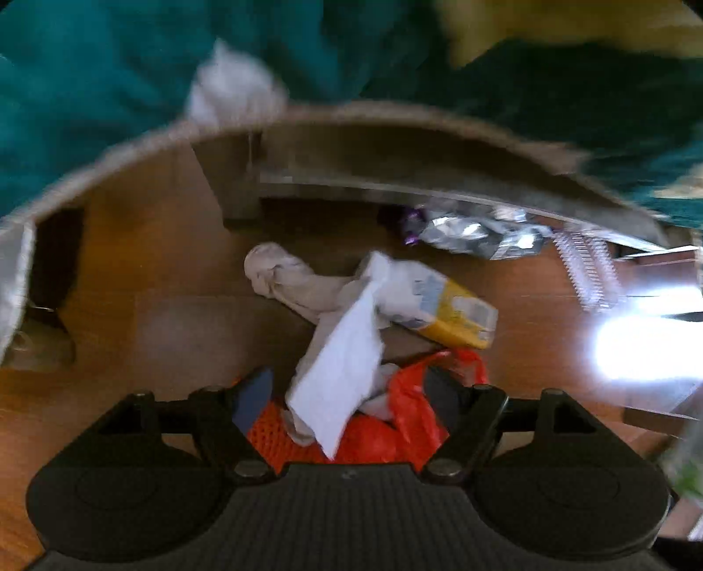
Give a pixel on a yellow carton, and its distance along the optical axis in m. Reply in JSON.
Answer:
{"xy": [457, 316], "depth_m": 0.250}

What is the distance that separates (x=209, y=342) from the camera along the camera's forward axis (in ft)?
0.884

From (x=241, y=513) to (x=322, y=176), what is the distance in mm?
186

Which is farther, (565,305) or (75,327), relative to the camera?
(565,305)

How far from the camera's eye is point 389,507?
47 mm

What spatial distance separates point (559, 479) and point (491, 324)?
0.756ft

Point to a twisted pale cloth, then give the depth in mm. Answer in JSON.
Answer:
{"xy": [286, 281], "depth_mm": 263}

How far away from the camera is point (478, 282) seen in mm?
336

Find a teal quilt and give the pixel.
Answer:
[88,88]

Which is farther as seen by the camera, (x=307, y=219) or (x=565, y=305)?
(x=565, y=305)

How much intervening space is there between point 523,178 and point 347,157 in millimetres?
150

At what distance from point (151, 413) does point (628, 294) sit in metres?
0.650

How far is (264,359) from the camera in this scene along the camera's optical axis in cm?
27.9

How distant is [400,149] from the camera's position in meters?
0.205

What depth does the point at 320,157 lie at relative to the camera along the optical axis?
0.193 metres

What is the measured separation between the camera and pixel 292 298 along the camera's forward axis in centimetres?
27.2

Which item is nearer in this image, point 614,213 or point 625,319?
point 614,213

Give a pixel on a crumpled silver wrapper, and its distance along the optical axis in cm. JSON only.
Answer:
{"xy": [479, 237], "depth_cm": 27.8}

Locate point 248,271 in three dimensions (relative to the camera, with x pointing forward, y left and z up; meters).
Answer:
(0.259, 0.082, 0.016)

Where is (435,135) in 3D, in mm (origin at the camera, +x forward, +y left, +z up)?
(212, -61, 112)

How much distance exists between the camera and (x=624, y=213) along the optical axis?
0.914 feet
